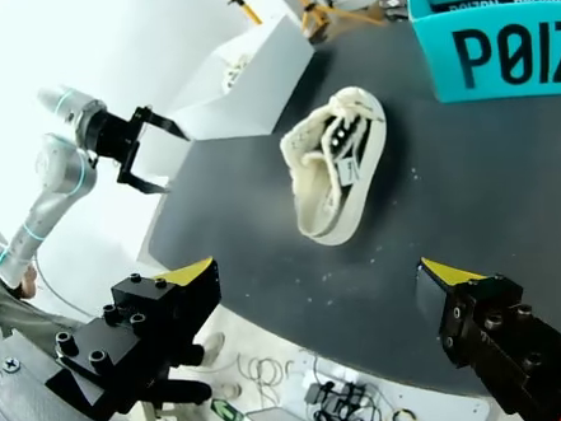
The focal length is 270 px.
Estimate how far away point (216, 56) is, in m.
0.82
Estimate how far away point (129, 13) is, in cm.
119.4
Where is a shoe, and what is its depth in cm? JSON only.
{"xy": [333, 162], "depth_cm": 33.8}
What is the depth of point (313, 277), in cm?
35.6
